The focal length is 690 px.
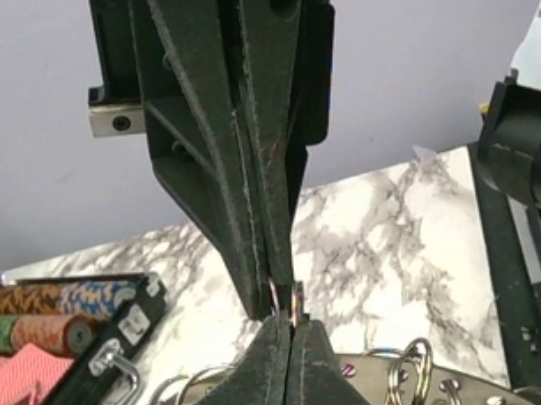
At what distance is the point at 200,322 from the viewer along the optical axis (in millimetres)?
613

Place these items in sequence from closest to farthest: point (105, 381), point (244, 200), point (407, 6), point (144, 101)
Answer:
point (244, 200), point (144, 101), point (105, 381), point (407, 6)

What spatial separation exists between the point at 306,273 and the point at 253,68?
44.9cm

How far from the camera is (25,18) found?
0.748 metres

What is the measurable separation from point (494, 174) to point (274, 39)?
0.280m

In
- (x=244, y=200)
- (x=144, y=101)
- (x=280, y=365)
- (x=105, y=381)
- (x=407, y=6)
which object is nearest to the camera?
(x=280, y=365)

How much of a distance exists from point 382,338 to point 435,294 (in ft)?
0.185

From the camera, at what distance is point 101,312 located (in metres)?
0.623

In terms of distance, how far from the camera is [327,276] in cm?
59.6

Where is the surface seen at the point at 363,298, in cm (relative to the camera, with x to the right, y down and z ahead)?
(7.5, 7.7, 55.3)

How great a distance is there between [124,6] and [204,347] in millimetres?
416

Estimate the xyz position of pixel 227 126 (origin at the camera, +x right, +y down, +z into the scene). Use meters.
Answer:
(-0.011, -0.019, 0.178)

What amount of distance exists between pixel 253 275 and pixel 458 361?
0.320 meters

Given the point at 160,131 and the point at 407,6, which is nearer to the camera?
the point at 160,131

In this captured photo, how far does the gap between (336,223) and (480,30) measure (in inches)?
9.48

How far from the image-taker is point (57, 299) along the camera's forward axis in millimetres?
659

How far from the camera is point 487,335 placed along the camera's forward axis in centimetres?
46.3

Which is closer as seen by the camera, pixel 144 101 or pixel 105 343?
pixel 144 101

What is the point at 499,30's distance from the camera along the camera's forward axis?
68.5 cm

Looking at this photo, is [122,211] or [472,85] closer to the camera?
[472,85]

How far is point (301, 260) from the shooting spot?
63.5 centimetres

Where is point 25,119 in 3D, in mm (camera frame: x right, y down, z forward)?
(-275, -92, 811)

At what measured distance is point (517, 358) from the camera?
43.8cm
